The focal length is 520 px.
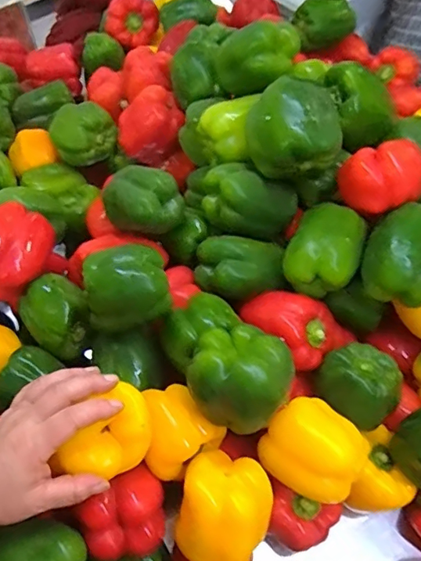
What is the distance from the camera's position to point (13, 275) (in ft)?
1.683

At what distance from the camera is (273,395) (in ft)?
1.331

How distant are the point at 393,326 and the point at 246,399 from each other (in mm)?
249

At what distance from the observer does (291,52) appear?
60.7cm

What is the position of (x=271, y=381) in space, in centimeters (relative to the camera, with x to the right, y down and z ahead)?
(4.6, 7.8, 40.3)

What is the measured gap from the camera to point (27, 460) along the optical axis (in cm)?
37.2

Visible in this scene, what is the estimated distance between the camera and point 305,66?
61.6 cm

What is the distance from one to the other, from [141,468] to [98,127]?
1.481 ft

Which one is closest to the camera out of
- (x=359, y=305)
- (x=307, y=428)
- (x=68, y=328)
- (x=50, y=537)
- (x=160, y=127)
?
(x=50, y=537)

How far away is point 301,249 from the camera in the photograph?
1.708ft

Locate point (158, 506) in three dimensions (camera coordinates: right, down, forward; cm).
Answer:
(-4.5, 19.5, 43.4)

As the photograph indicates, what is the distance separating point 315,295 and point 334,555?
61.4cm

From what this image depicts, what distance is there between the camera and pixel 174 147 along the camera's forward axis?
0.719 m

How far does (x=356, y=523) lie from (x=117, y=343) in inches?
25.90

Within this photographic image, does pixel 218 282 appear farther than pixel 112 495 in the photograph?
Yes

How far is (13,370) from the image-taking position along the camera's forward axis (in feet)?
1.541

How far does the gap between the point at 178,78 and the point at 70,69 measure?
10.43 inches

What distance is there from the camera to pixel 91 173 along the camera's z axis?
2.379ft

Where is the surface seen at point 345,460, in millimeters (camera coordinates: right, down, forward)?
(116, 157, 456)

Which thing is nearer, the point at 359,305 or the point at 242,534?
the point at 242,534

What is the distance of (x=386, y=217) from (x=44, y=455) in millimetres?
381

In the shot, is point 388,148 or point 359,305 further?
point 359,305

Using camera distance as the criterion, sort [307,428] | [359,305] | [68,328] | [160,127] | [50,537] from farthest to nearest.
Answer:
[160,127] → [359,305] → [68,328] → [307,428] → [50,537]
